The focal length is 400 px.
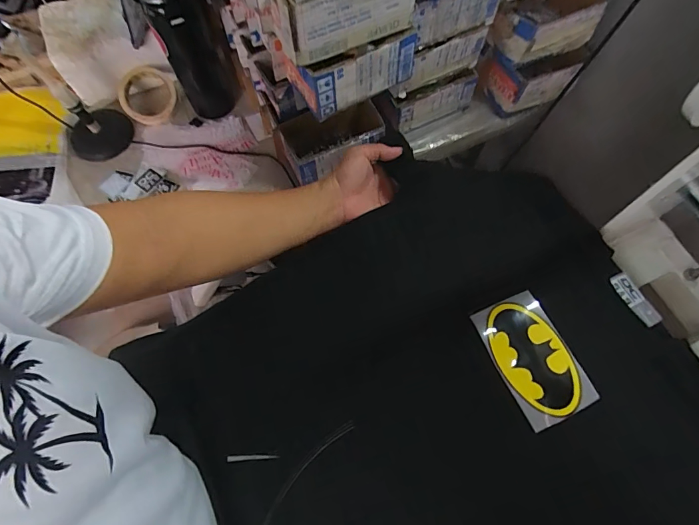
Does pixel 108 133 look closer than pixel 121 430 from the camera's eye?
No

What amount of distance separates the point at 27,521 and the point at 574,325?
507 mm

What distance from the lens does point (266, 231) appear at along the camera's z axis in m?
0.436

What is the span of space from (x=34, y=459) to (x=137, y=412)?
0.135 m

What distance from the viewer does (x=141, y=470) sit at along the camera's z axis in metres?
0.297

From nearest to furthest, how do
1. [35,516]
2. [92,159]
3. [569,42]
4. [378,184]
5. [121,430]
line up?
[35,516] < [121,430] < [378,184] < [569,42] < [92,159]

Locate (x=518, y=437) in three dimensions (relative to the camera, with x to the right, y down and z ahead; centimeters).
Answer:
(17.9, 18.5, 42.6)

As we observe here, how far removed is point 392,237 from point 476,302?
0.125 meters

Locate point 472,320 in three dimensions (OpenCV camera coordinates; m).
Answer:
(0.144, 0.068, 0.468)

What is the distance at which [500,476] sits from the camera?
0.421 meters

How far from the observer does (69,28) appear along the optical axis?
2.352ft

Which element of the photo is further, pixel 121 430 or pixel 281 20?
pixel 281 20

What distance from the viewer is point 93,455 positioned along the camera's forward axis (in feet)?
0.781

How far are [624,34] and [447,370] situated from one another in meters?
0.561

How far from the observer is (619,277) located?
1.629 feet

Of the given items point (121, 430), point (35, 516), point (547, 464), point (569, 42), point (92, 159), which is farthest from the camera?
point (92, 159)

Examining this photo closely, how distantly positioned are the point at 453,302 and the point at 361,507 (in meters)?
0.242

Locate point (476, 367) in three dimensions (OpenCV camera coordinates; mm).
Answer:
(143, 118, 455)

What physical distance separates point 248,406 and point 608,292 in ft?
1.442

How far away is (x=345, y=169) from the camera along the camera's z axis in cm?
49.9

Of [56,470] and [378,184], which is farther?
[378,184]

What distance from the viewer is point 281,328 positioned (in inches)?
18.18

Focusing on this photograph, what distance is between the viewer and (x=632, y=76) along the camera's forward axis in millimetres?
624
